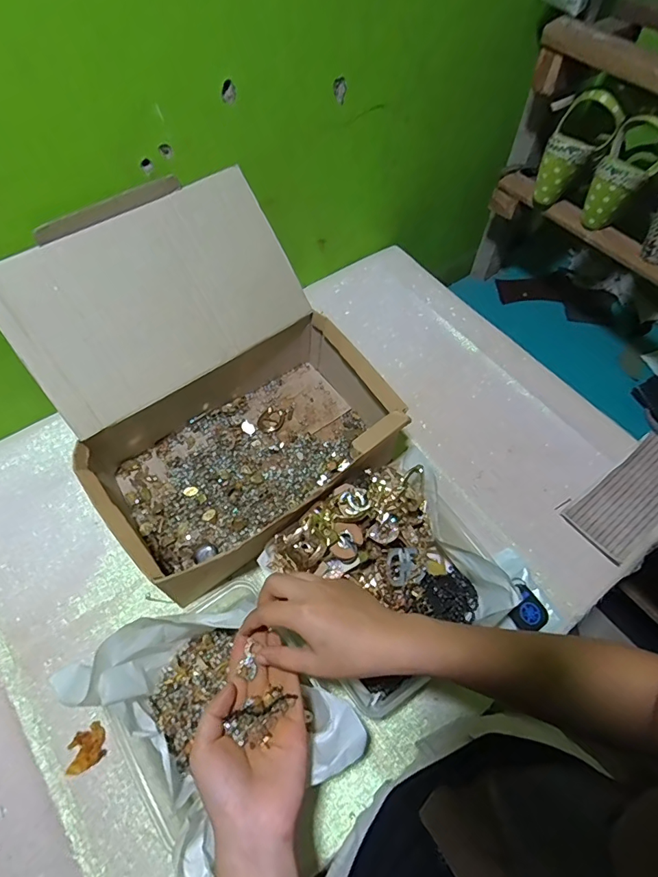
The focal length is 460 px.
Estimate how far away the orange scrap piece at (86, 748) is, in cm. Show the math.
Opposite edges: (99, 721), (67, 775)
Real span across the line of sight ≈ 6.1 cm
Span in the image = √((99 − 67)² + (775 − 721)²) = 63 px
Depth = focal length × real span ÷ span in the image = 460 × 6.1 ÷ 63 = 44.5 cm
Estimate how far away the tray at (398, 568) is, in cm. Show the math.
Opposite edges: (306, 512), (426, 683)
Real span across the line of sight ≈ 22.3 cm
Span in the image = √((426 − 306)² + (683 − 512)²) = 209 px
Depth = focal length × real span ÷ span in the image = 460 × 22.3 ÷ 209 = 49.1 cm
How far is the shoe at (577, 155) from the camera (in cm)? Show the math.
Opposite edges: (610, 93), (535, 207)
Real span across the line of sight ≈ 19.8 cm
Span in the image = √((610 − 535)² + (207 − 93)²) = 136 px
Depth = focal length × real span ÷ span in the image = 460 × 19.8 ÷ 136 = 67.0 cm
